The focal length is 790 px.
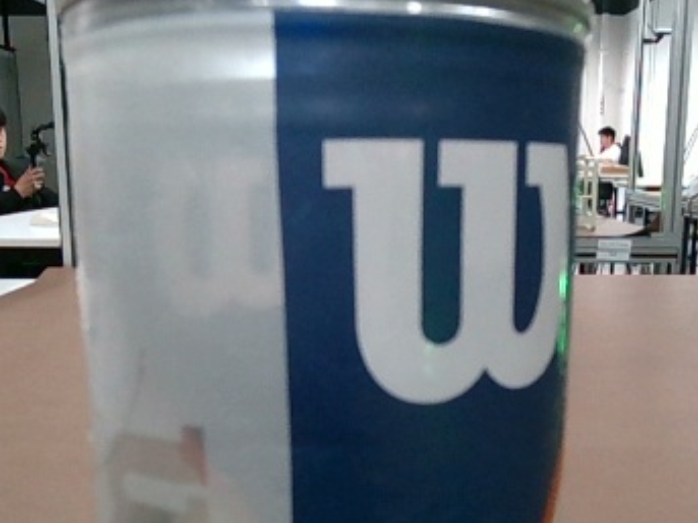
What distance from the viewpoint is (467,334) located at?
0.301 ft

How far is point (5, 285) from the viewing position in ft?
3.96

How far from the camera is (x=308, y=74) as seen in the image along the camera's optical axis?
84 mm

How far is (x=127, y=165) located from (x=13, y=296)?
109.3 centimetres

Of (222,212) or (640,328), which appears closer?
(222,212)

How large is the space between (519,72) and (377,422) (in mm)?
43

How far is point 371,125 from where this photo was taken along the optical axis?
0.09 metres

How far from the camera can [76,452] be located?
0.52 m

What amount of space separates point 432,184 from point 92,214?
0.137 ft

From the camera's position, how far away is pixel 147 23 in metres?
0.09

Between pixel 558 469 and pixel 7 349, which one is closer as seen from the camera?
pixel 558 469

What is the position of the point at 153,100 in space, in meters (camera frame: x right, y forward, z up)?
(-0.021, 0.089, 0.018)

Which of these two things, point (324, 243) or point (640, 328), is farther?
point (640, 328)

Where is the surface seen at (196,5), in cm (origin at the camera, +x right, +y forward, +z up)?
(-1.6, 8.5, 2.7)

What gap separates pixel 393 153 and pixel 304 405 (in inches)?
1.18

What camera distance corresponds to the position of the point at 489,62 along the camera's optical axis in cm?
8.8

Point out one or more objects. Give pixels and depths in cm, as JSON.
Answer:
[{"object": "can", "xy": [330, 371], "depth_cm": 8.9}]

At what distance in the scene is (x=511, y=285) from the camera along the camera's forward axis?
94mm
